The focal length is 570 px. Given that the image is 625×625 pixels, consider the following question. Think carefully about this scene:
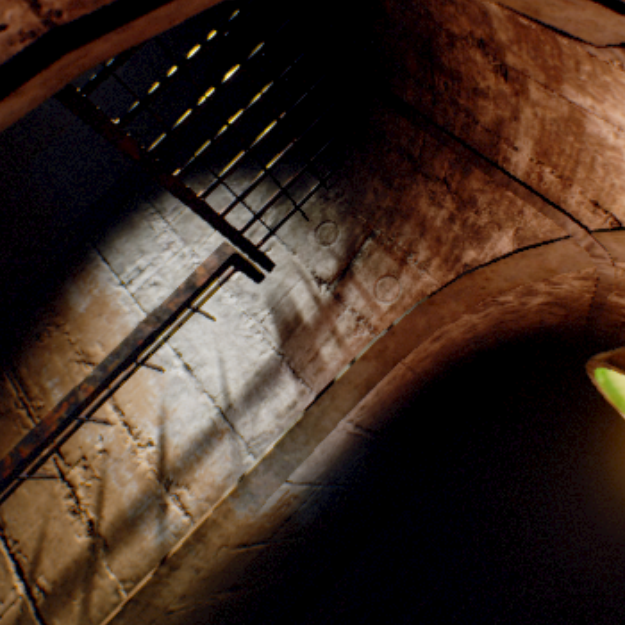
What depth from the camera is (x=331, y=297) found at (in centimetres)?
243

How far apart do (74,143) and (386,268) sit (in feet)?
7.15

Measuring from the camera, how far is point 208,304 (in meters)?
2.65

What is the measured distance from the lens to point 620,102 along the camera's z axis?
4.04 feet

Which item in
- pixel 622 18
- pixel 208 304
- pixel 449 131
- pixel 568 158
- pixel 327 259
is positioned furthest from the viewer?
pixel 208 304

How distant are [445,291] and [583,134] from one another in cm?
85

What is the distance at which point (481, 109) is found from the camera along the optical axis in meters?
1.77

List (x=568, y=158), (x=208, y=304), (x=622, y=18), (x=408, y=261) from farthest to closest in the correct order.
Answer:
(x=208, y=304), (x=408, y=261), (x=568, y=158), (x=622, y=18)

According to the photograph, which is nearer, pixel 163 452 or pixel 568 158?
pixel 568 158

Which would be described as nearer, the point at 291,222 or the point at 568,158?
the point at 568,158

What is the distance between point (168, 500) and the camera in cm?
246

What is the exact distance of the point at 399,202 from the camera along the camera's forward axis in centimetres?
227

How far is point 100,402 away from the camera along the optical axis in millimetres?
2499

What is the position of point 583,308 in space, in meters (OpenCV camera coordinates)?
(1.11, -0.02, 2.26)

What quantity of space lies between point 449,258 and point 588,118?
2.75 ft

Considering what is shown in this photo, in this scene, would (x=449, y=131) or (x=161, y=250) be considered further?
(x=161, y=250)

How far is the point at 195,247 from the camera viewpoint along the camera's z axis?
277 cm

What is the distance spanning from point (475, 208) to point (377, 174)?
478mm

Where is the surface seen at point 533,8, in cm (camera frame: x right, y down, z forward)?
(37, -52, 87)

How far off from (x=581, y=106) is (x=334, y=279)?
127cm

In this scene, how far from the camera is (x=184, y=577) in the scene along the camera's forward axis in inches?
95.5

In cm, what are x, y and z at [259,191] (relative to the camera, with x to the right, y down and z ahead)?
(-24, -58, 269)

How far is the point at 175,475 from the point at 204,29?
2148mm
